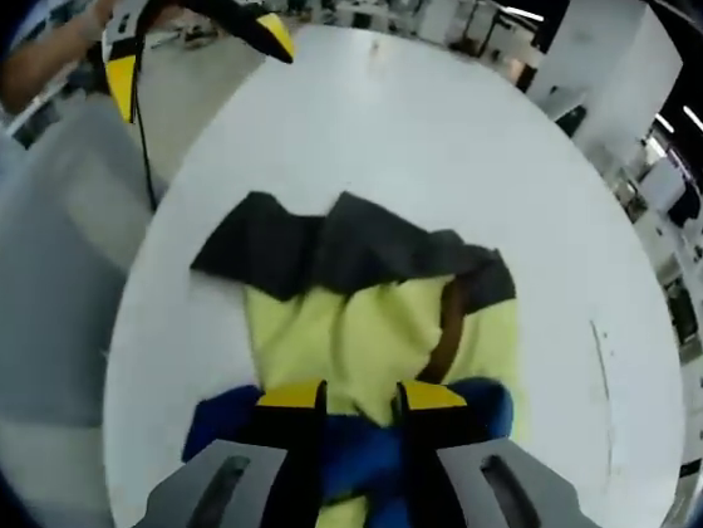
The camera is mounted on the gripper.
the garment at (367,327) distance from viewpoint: 20.8 centimeters.
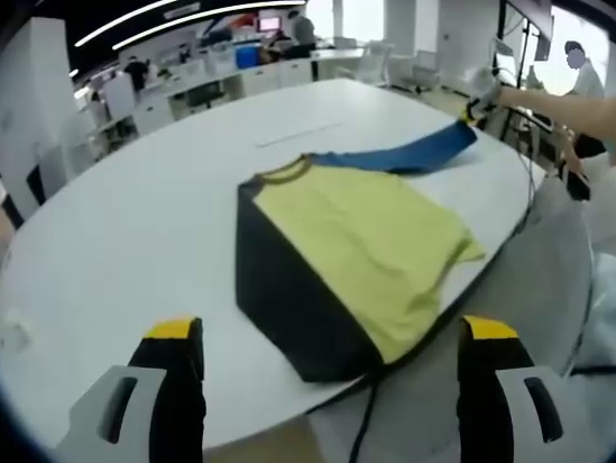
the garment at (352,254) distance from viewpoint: 33.7 centimeters.
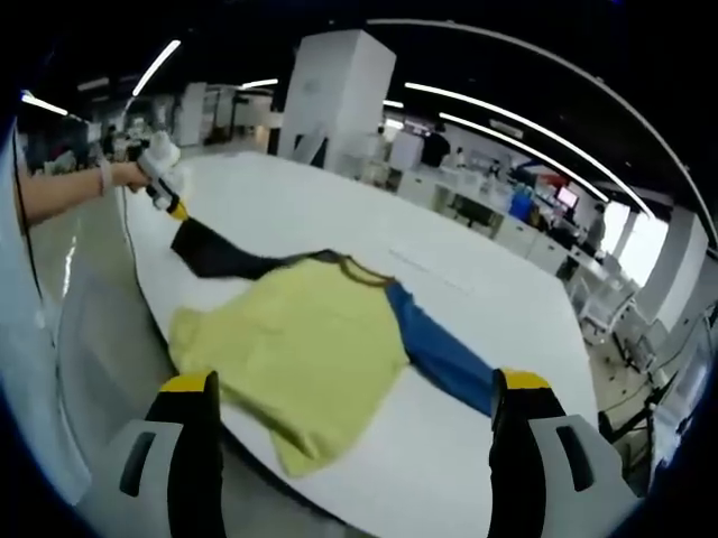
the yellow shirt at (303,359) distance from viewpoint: 31.6 centimeters.
